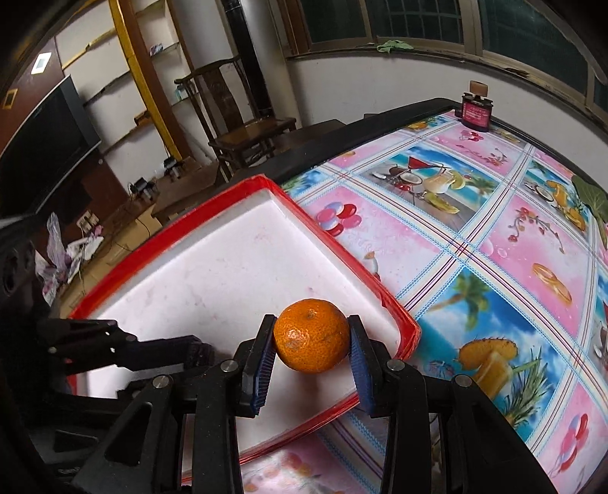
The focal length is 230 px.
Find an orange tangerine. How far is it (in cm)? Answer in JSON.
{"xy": [311, 334], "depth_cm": 9.8}
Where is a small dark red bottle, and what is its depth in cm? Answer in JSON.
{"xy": [476, 108], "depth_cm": 25.1}
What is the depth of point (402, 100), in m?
0.997
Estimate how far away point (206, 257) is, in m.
0.201
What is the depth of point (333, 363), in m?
0.100
